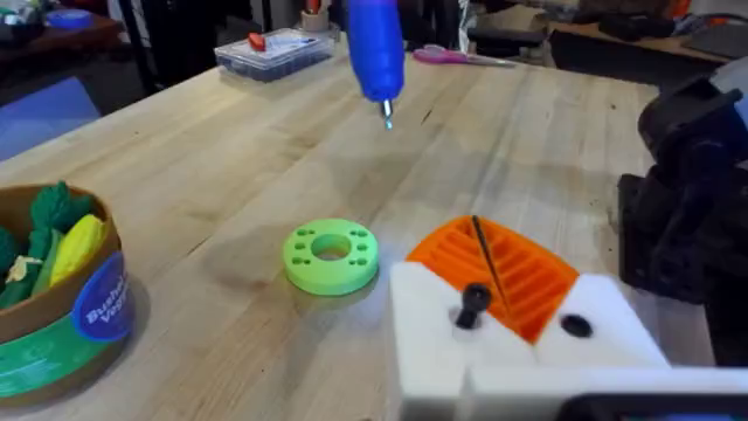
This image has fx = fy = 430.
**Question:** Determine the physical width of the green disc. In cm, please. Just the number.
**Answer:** 8.4

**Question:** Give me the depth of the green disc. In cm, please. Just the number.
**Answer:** 41.2

